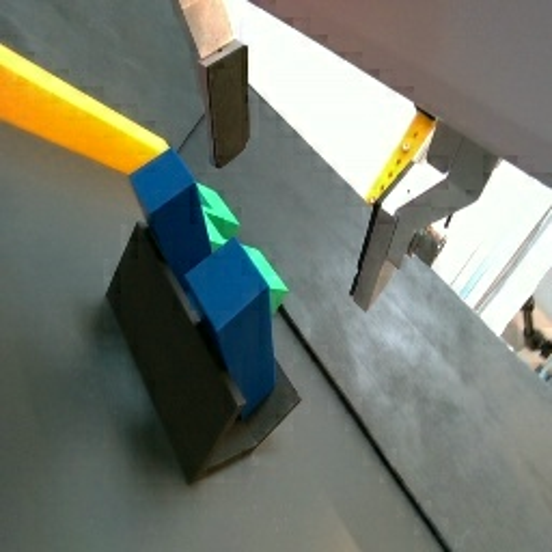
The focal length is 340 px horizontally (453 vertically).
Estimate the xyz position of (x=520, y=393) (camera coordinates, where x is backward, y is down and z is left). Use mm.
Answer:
(-380, 98, -286)

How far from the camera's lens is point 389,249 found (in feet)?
0.351

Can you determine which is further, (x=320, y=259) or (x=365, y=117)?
(x=365, y=117)

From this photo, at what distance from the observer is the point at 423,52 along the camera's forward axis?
2.44 inches

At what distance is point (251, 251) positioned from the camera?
409 mm

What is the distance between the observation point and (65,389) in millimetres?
171

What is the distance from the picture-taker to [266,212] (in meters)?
0.502

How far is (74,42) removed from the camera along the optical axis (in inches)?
16.19

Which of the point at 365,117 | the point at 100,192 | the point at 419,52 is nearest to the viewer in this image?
the point at 419,52

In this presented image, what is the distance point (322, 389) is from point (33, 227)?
0.287m

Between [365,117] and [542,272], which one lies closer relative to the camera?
[542,272]

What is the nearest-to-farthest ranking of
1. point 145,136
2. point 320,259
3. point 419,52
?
point 419,52, point 145,136, point 320,259

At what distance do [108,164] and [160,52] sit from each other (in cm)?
22.1

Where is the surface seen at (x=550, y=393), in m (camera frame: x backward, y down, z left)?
(-0.380, 0.098, -0.320)

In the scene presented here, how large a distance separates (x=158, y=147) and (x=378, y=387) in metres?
0.337

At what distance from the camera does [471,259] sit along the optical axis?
49.5 centimetres

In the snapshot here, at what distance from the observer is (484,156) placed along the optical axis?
0.082m

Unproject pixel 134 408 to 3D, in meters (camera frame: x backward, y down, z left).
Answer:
(-0.191, 0.055, 0.077)

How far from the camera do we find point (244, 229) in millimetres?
490

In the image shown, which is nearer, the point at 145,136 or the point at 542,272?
the point at 145,136

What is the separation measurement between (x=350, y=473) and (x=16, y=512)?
0.809 ft

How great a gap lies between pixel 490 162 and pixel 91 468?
0.177 meters

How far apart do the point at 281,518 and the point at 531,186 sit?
48.5cm
